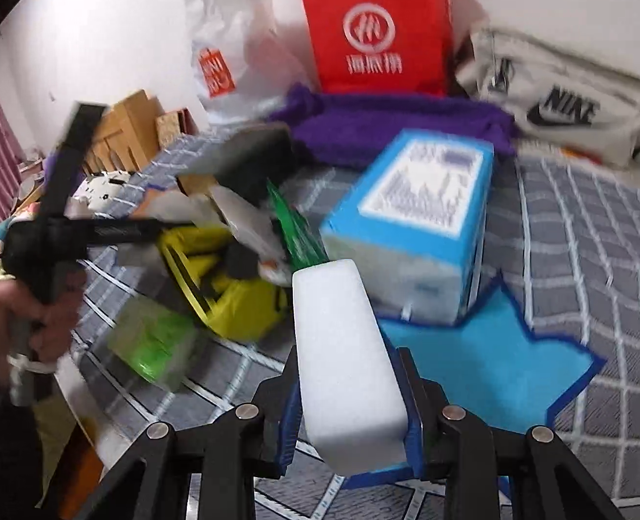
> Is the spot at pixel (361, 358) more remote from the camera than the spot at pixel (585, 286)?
No
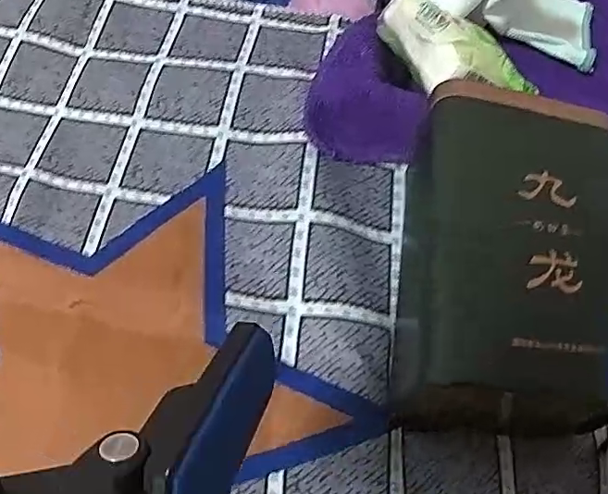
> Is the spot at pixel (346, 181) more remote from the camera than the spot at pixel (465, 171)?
Yes
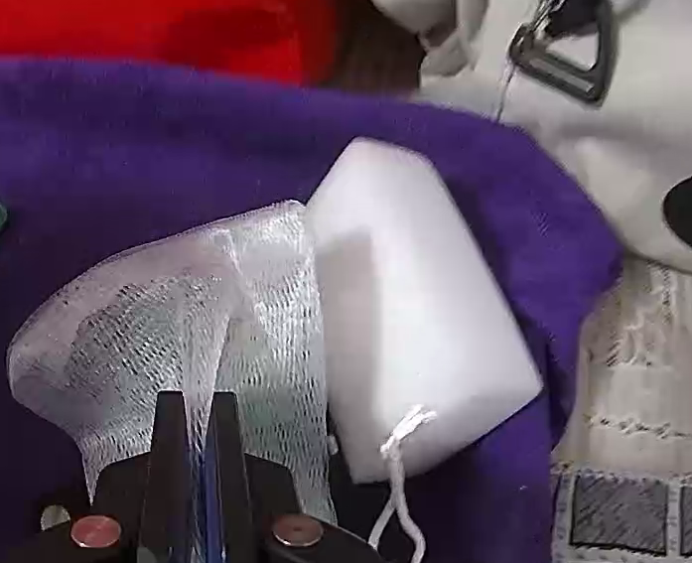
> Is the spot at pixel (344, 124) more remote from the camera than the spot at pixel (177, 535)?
Yes
